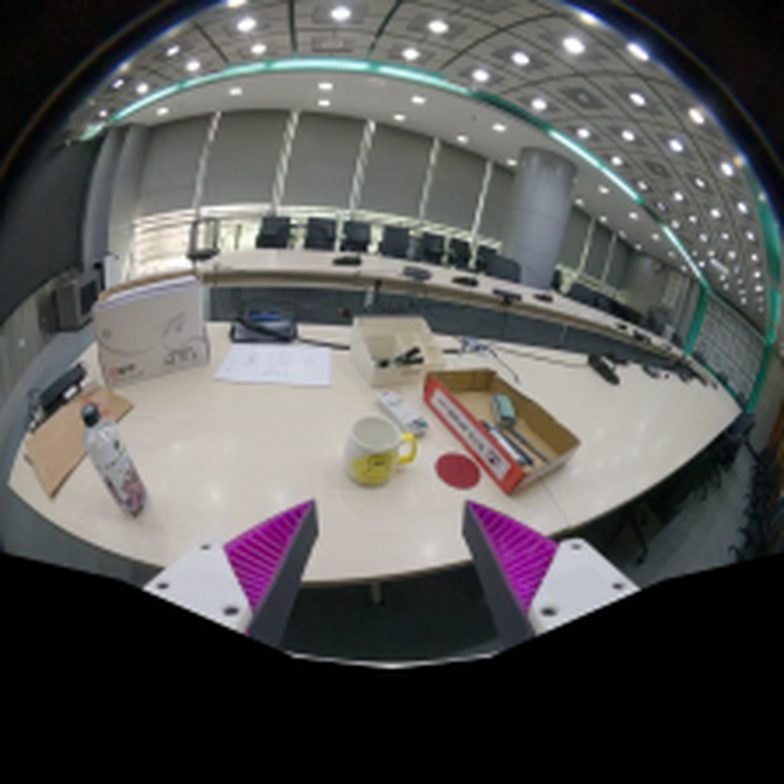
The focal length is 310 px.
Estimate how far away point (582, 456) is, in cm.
65.5
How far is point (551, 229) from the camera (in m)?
3.724
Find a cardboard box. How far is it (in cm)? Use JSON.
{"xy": [460, 414], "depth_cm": 62.8}
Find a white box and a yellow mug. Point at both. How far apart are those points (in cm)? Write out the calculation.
White box: at (372, 341), depth ≈ 79.5 cm
Yellow mug: at (379, 449), depth ≈ 45.2 cm
Difference across the image ≈ 22.0 cm
Depth difference = 79.5 - 45.2 = 34.3 cm
Distance = √(difference across the image² + depth difference²) = √(22.0² + 34.3²) = 40.7 cm
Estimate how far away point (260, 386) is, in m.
0.664
